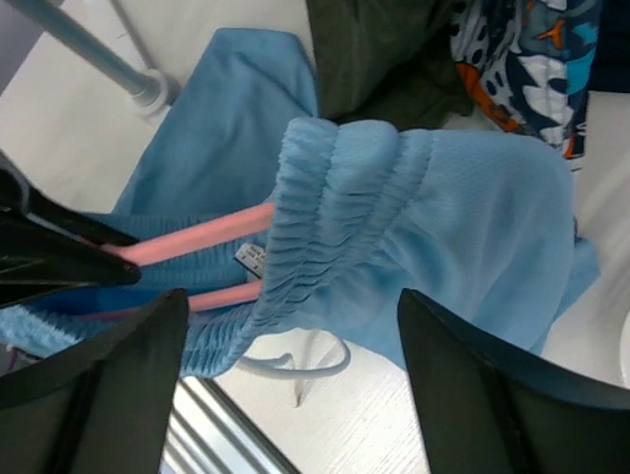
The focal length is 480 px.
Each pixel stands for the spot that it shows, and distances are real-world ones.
Point (142, 154) and point (488, 50) are 38.0 cm apart.
In this photo, of point (600, 237) and point (22, 67), the one closer to the camera is point (600, 237).
The photo places point (587, 167) at a depth of 41.4 cm.
Measured from the camera, the closer of point (135, 3) and point (488, 50) is point (488, 50).
From the lens, point (176, 368) is about 13.1 cm away.
The distance from the camera to point (142, 154) is 54.6 cm.
